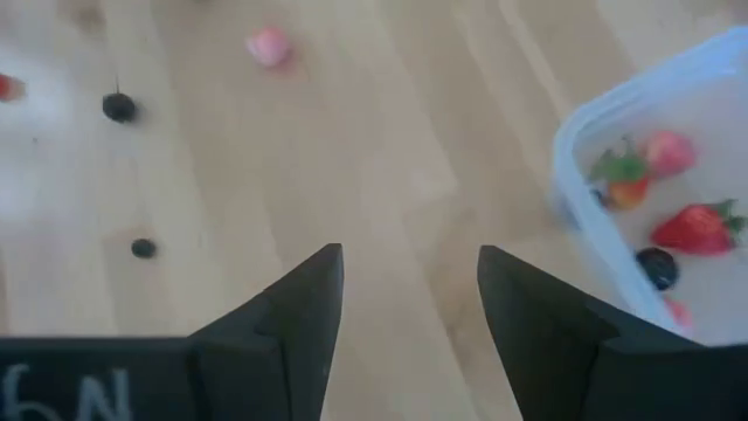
(1) The gripper tips — how far from the tupperware seen at (660, 199)? Measure in meters.
Solution: roughly 0.221m
